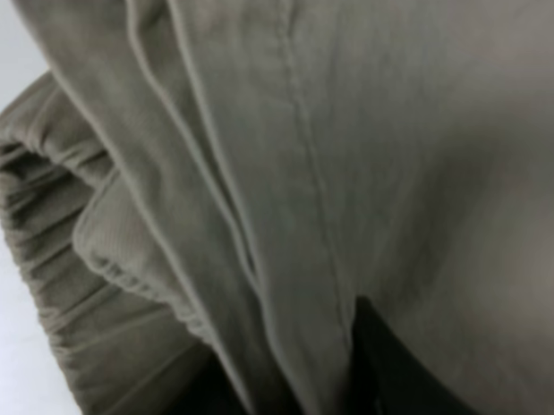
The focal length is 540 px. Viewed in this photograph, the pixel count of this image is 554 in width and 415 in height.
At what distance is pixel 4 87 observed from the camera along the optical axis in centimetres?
17.3

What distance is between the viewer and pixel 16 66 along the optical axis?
0.174 m

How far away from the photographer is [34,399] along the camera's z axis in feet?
0.559

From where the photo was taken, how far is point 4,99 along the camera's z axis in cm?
17.3
